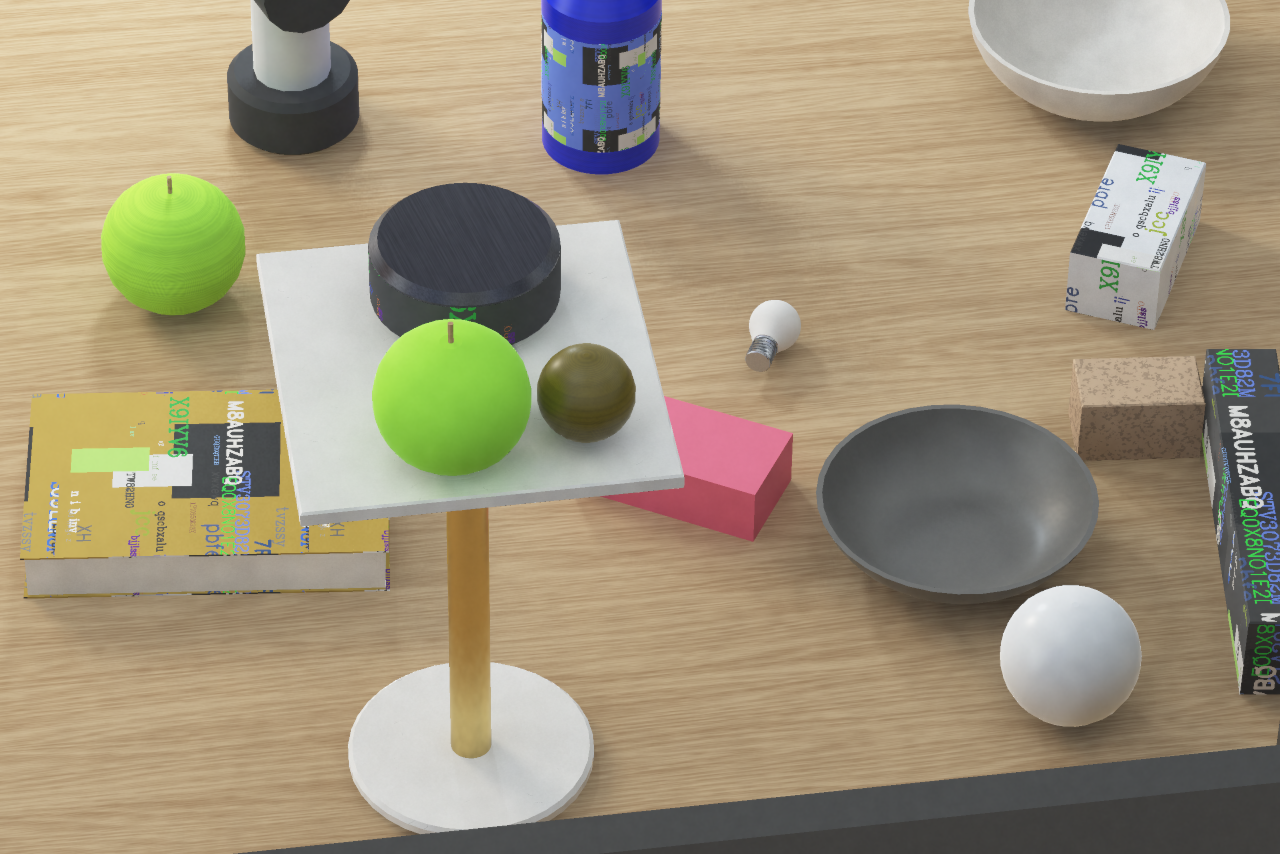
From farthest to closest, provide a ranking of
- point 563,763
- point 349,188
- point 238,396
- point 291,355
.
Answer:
point 349,188 → point 238,396 → point 563,763 → point 291,355

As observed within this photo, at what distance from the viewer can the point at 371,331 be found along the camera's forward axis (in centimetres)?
223.1

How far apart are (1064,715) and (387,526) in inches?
13.62

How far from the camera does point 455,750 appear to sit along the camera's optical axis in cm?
236.7

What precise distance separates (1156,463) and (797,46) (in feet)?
1.265

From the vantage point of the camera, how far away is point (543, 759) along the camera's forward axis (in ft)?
7.762

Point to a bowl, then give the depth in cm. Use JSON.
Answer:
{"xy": [957, 502], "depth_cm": 251.0}

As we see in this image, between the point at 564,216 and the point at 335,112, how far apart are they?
13.8 centimetres

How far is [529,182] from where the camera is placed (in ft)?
8.870

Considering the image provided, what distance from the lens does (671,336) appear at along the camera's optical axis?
2.609 m

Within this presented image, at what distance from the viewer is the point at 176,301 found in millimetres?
2586

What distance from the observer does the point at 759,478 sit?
2.481m

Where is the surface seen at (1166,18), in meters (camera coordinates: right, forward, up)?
(0.291, 2.792, 0.226)

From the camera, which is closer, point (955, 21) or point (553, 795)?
point (553, 795)

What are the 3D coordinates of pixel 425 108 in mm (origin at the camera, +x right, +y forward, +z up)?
(-117, 2751, 174)

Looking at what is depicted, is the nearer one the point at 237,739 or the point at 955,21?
the point at 237,739

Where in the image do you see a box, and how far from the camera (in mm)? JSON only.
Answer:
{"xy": [1135, 236], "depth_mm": 2611}

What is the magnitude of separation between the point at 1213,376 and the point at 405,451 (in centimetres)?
54.3

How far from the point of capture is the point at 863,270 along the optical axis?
265.1 cm
